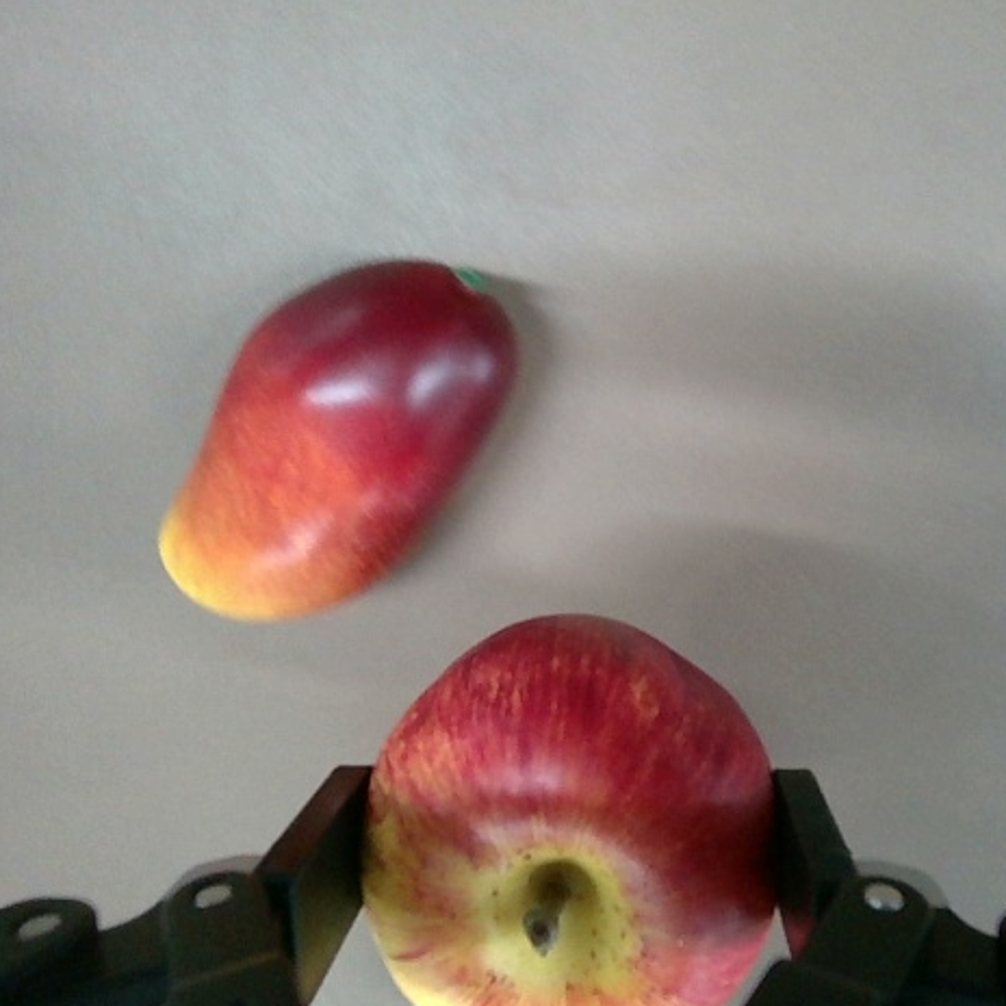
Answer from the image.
The estimated width of the mango seen at (334, 436) is 6.3cm.
Measured end to end, the mango seen at (334, 436) is approximately 11.5cm.
Comparing how far the mango seen at (334, 436) and the apple seen at (571, 814) are from the camera, the farther is the mango.
